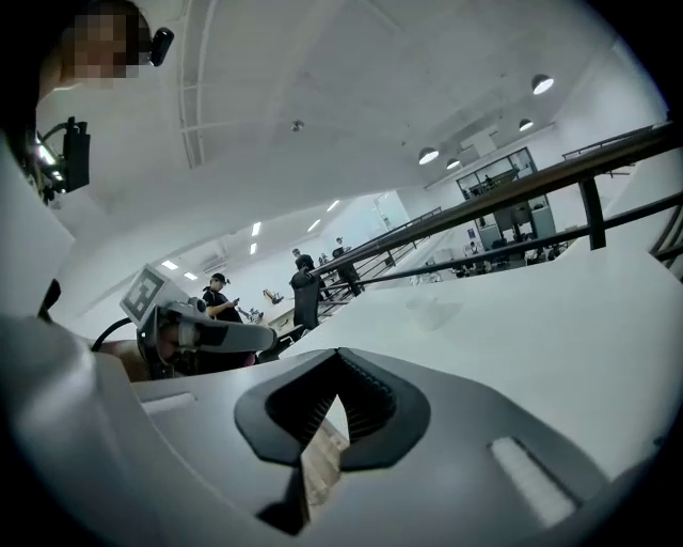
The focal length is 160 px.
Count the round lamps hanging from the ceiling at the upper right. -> Four lamps.
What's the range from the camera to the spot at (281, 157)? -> around 2.53 metres
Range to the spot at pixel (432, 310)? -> around 0.37 metres
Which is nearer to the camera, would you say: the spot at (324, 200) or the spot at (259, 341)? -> the spot at (259, 341)
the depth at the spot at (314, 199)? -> around 3.01 metres
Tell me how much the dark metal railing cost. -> The photo can't show what the railing cost, so I can't tell.
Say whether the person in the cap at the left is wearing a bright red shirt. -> No, that person's shirt is dark.
